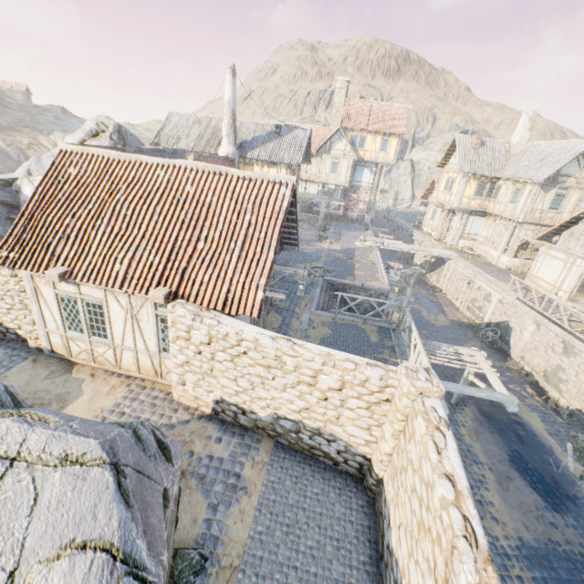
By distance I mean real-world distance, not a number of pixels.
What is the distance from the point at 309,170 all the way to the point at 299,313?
27411 millimetres

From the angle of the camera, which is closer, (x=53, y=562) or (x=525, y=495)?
(x=53, y=562)

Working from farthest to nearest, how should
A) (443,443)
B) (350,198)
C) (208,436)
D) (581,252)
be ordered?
(350,198) → (581,252) → (208,436) → (443,443)

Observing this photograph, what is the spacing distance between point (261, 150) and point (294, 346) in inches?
913

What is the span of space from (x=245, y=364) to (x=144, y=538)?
3.81 m

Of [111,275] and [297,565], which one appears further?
[111,275]

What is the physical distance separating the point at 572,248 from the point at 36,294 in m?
27.8

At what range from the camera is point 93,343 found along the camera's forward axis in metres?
8.68

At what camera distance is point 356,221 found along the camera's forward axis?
3569 cm

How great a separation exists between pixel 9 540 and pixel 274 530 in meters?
4.30

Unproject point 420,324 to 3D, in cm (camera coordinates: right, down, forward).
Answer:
(926, 234, 2109)

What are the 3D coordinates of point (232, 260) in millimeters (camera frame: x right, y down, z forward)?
(-1590, -837, 7766)

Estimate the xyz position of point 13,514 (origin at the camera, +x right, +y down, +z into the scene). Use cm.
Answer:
(-300, 239, 314)

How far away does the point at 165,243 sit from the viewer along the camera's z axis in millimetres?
7980

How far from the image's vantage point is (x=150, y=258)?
25.9ft

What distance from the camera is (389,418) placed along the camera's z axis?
5836 mm

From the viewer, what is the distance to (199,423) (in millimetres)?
7684

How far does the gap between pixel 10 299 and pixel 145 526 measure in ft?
30.3

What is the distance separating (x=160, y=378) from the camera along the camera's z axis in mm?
8703

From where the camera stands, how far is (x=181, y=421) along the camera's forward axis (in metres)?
7.69

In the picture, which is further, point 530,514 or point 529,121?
point 529,121

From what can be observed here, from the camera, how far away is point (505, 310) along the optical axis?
64.3ft

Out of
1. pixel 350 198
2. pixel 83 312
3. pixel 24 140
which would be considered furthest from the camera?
pixel 24 140
